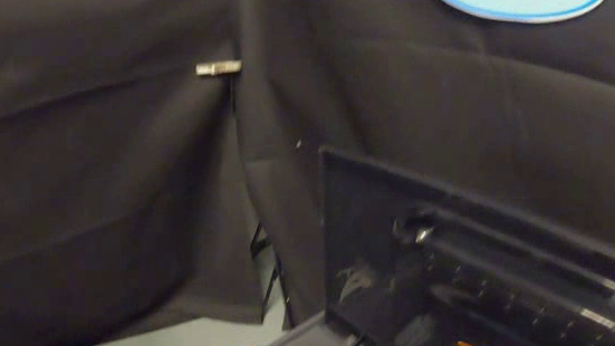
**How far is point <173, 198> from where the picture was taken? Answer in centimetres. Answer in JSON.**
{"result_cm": 91.1}

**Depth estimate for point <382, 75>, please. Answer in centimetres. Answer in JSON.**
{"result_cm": 60.1}

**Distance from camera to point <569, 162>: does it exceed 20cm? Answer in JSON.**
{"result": true}

